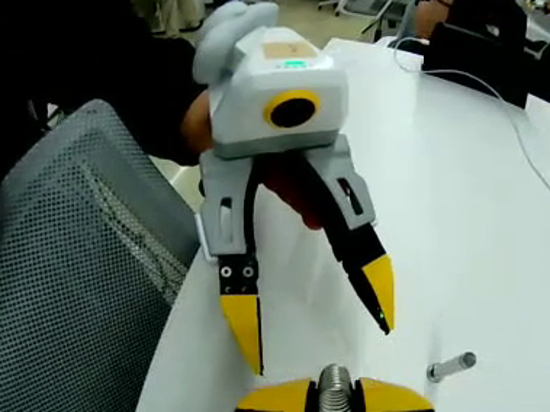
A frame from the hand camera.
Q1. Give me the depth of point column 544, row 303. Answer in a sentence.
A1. Relative to the camera, point column 544, row 303 sits at a depth of 8.2 in.

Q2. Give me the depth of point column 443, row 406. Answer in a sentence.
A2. Relative to the camera, point column 443, row 406 sits at a depth of 6.8 in.

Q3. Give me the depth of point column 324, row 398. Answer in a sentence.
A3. Relative to the camera, point column 324, row 398 sits at a depth of 3.8 in.

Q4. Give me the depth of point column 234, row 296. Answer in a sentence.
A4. Relative to the camera, point column 234, row 296 sits at a depth of 6.3 in.

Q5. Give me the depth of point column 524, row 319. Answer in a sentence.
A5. Relative to the camera, point column 524, row 319 sits at a depth of 8.0 in.

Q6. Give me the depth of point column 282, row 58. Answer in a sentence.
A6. Relative to the camera, point column 282, row 58 sits at a depth of 5.2 in.

